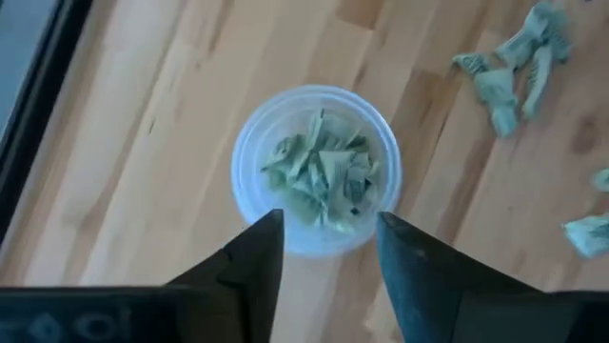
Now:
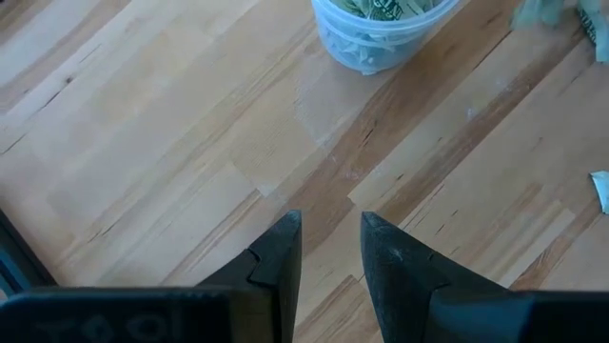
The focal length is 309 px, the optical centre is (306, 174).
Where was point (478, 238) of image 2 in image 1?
hidden
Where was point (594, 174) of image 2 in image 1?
[566, 226]
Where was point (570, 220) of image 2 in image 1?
[562, 275]
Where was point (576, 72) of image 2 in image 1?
[518, 137]
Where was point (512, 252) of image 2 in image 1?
hidden
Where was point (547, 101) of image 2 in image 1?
[503, 174]
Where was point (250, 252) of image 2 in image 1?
on the gripper
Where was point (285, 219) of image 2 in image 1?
on the gripper
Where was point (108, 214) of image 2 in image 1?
out of view
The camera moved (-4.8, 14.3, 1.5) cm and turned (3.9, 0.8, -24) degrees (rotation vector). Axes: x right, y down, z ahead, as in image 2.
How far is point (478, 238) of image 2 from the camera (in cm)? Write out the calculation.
Same point in image 1: hidden, so can't triangulate
Depth by eye ≈ 23.4 cm
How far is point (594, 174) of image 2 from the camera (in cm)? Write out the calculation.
Same point in image 1: (566, 226)
Lens distortion: small
Without the rotation = (566, 226) rotated by (-3.9, -0.8, 24) degrees = (517, 349)
Shift in y = 349 - 174 = 175 px
Pixels from centre = 349 - 174 = 175 px
Depth = (focal length × move down - pixels from centre × move ahead) / shift = (309 × 14.3 - 175 × 1.5) / 175 = (4418.7 - 262.5) / 175 = 4156.2 / 175 = 23.7 cm
